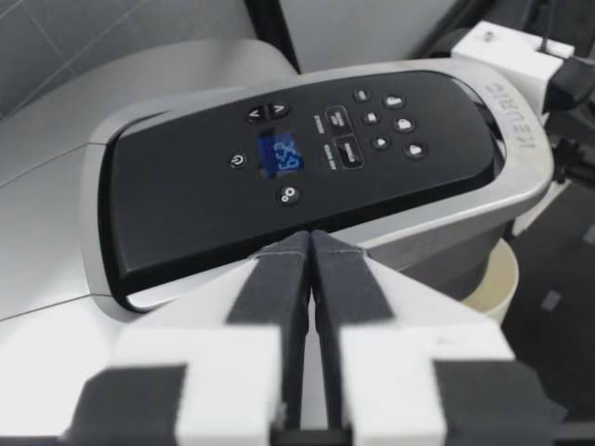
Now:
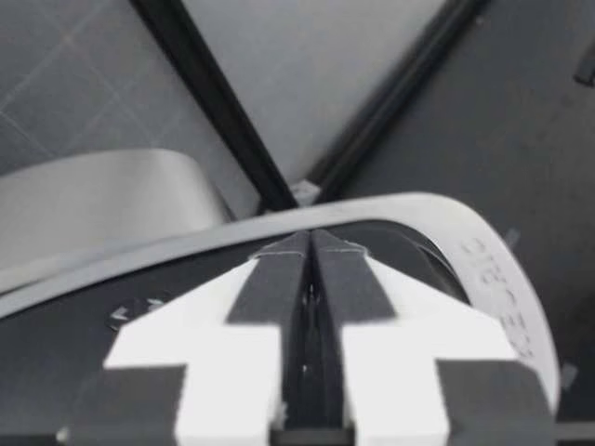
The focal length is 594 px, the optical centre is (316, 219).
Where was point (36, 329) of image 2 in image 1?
[190, 126]
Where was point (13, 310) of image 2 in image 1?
[169, 119]
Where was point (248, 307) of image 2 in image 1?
on the gripper
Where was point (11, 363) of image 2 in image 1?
[173, 145]
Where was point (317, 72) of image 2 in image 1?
[352, 44]
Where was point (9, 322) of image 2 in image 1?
[168, 125]
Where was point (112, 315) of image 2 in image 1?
[247, 115]
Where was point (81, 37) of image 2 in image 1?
out of view
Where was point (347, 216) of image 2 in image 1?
[407, 67]
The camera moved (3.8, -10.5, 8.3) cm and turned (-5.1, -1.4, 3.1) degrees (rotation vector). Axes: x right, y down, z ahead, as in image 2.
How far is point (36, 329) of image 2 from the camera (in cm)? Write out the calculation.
Same point in image 1: (190, 126)
Lens distortion: small
With the camera's turn undone = (190, 126) rotated by (5.1, 1.4, -3.1) degrees = (197, 78)
Shift in y = 78 - 329 = -251 px
Pixels from centre = 78 - 219 = -141 px
Depth = (focal length * move down - pixels from centre * move ahead) / shift = (594 * (-10.5) - (-141) * 8.3) / (-251) = (-6237 - (-1170.3)) / (-251) = -5066.7 / (-251) = 20.2 cm
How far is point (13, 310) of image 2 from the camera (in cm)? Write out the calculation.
Same point in image 1: (169, 119)
Lens distortion: small
With the camera's turn undone = (169, 119) rotated by (5.1, 1.4, -3.1) degrees = (175, 72)
Shift in y = 72 - 310 = -238 px
Pixels from centre = 72 - 219 = -147 px
Depth = (focal length * move down - pixels from centre * move ahead) / shift = (594 * (-10.5) - (-147) * 8.3) / (-238) = (-6237 - (-1220.1)) / (-238) = -5016.9 / (-238) = 21.1 cm
